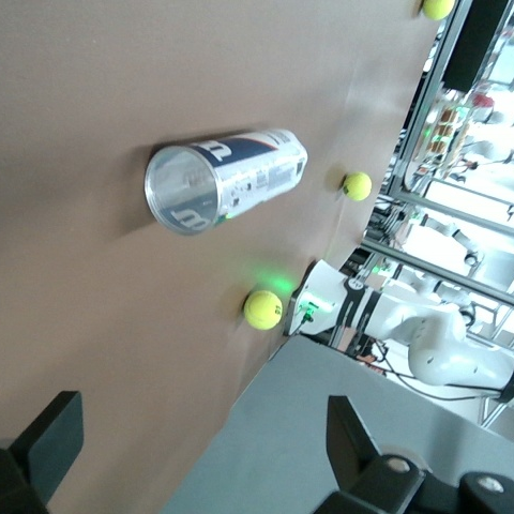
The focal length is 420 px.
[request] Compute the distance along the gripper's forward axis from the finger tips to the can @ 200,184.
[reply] It's 18.8 cm.
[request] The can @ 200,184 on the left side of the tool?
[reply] Yes.
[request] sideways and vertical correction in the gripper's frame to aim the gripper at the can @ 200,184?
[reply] Move 1.5 cm left and 10.9 cm up.
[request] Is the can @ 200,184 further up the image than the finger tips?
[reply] Yes.
